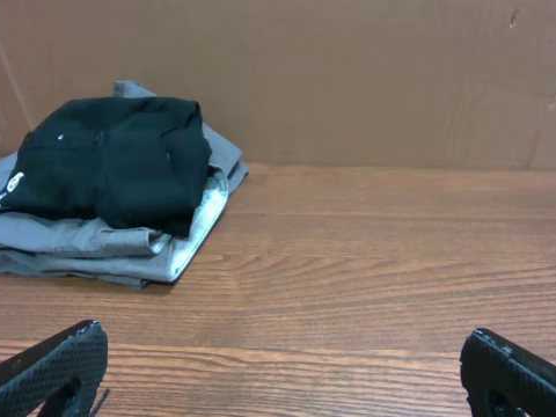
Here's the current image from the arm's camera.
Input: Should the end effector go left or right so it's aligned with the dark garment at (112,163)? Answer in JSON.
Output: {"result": "left"}
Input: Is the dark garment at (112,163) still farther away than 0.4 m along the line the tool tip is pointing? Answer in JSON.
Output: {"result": false}
